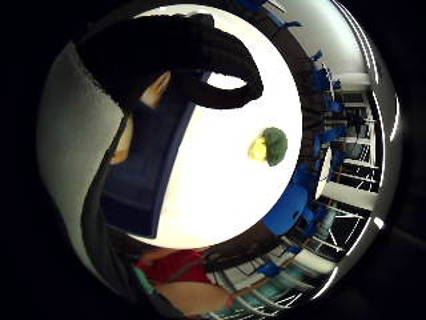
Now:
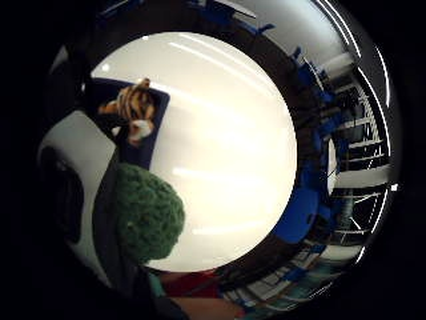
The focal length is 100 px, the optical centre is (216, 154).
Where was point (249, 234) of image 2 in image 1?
[245, 215]
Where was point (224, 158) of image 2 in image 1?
[241, 138]
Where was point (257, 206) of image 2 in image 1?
[258, 190]
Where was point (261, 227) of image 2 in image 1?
[256, 211]
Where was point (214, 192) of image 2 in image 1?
[226, 170]
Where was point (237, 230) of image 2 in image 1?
[237, 209]
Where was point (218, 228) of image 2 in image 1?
[222, 205]
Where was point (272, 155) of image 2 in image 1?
hidden
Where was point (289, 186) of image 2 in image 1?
[286, 178]
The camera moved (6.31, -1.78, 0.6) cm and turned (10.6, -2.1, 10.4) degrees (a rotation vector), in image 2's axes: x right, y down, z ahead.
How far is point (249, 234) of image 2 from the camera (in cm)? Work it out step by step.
Same point in image 1: (245, 215)
Lens distortion: too large to triangulate
Depth ~ 34.0 cm
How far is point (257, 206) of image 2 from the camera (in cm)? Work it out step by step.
Same point in image 1: (258, 190)
Lens distortion: too large to triangulate
Depth ~ 36.0 cm
